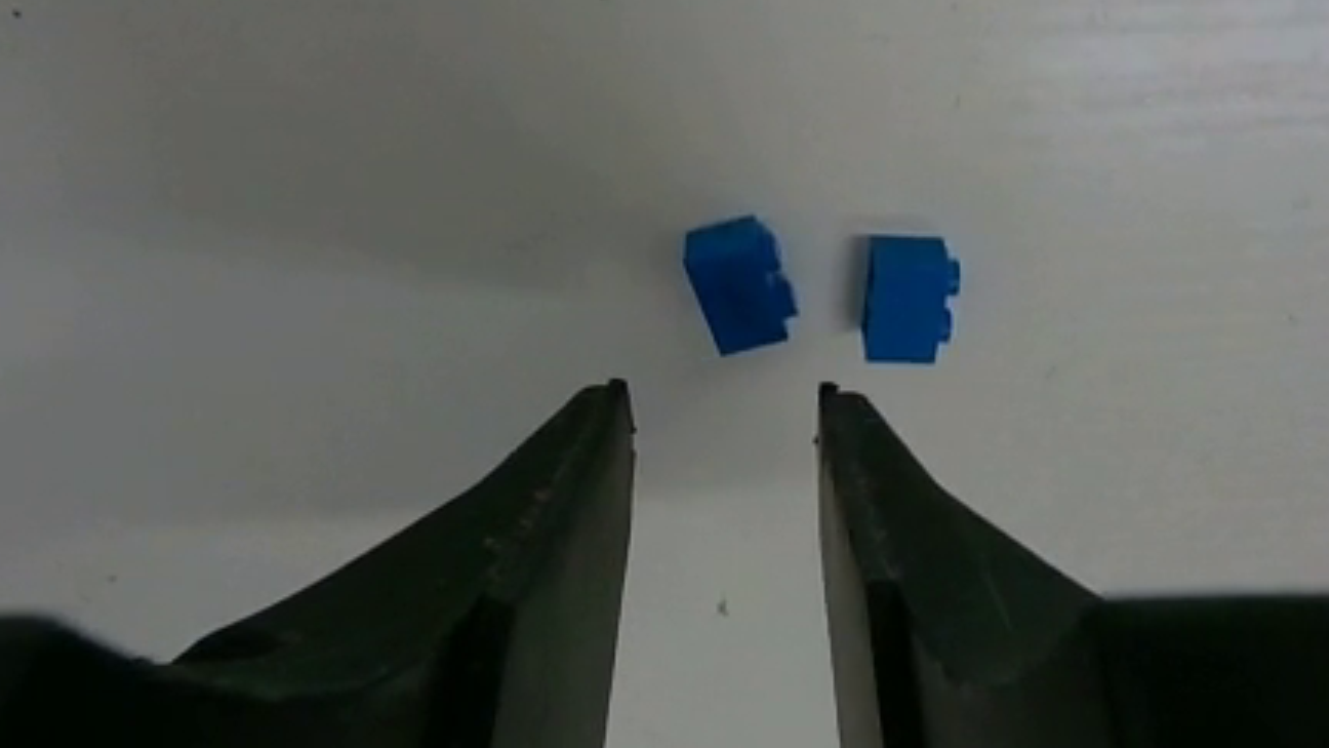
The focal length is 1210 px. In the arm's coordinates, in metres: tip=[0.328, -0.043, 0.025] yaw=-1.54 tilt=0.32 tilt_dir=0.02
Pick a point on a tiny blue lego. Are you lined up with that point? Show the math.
Tiny blue lego: pixel (733, 260)
Spot straight below the gripper: (722, 343)
Error right in the image ≈ 0.002 m
Error up in the image ≈ 0.012 m
Image right, in the arm's axes = (cos(yaw), sin(yaw)) = (cos(-1.54), sin(-1.54)) = (0.031, -1.000)
Image up, in the arm's axes = (-sin(yaw), cos(yaw)) = (1.000, 0.031)
Move = error right · image right + error up · image up = 0.002 · (0.031, -1.000) + 0.012 · (1.000, 0.031) = (0.012, -0.002) m
Goal = tip + move = (0.328, -0.043) + (0.012, -0.002) = (0.340, -0.045) m
Length of the move = √(0.012² + (-0.002)²) = 0.012 m
Lined up (within 0.02 m)? 0.012 < 0.02, so yes
